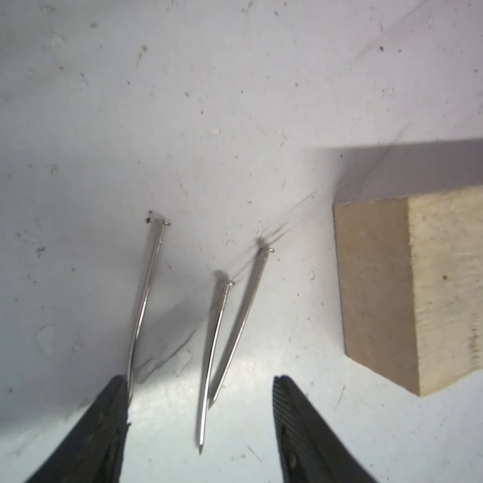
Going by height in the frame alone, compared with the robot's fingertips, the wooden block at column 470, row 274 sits higher.
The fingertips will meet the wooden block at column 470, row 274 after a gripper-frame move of 119 millimeters right, 20 millimeters up and 39 millimeters forward.
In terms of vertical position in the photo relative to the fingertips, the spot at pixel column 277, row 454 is further down.
